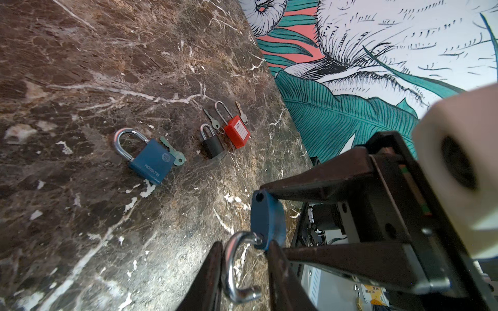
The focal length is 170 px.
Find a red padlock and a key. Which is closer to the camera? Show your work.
Red padlock: at (236, 132), depth ≈ 31.2 cm
Key: at (173, 153), depth ≈ 22.5 cm
Comparison: 22.5 < 31.2
Closer to the camera: key
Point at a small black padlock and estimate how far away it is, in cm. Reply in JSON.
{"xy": [213, 143], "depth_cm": 27.0}
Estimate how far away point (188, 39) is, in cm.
32.3
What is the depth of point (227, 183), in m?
0.283
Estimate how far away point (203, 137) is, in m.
0.265
